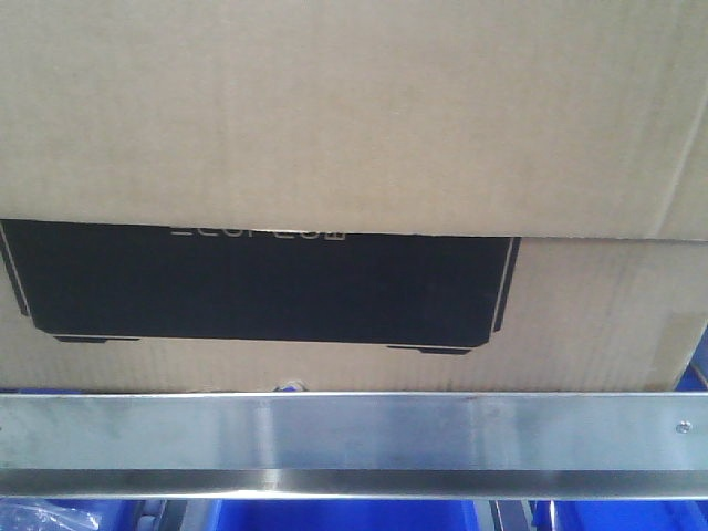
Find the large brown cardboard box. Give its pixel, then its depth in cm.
(516, 202), 24.0 cm
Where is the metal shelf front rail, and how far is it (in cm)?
(218, 440), 33.0 cm
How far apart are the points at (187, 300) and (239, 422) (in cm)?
8.8
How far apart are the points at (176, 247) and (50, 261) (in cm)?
6.4
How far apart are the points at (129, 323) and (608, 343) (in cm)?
25.8
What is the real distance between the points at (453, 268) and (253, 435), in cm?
16.0
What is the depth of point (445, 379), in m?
0.31
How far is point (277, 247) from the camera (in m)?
0.27
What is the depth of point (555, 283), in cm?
27.7
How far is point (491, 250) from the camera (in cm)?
26.6
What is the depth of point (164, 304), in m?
0.28
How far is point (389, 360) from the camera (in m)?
0.30
